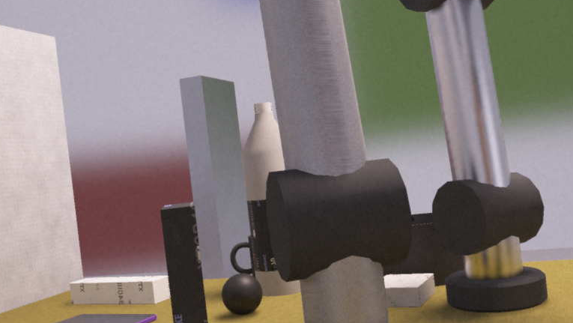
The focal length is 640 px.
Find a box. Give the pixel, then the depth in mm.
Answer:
[408,289], 844 mm

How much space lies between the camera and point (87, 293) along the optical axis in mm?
1145

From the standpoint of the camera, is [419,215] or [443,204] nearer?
[443,204]

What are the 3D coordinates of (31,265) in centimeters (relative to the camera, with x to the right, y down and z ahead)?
(-49.2, 20.2, 125.2)

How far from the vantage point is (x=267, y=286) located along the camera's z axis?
1.028 meters

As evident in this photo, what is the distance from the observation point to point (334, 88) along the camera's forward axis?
57.4 centimetres

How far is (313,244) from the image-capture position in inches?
21.02

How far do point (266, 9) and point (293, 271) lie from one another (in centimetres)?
24.6

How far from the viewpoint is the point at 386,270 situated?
0.985 m

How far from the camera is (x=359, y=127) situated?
58.6cm

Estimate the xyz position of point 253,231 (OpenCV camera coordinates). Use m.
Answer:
(-0.053, 0.113, 1.042)

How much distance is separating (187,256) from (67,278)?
740mm

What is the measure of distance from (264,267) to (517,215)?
1.369 feet

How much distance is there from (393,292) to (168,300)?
42.7 centimetres

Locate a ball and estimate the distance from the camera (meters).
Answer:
[242,294], 0.890 meters

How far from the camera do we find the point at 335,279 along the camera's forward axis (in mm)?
549

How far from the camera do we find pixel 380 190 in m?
0.549
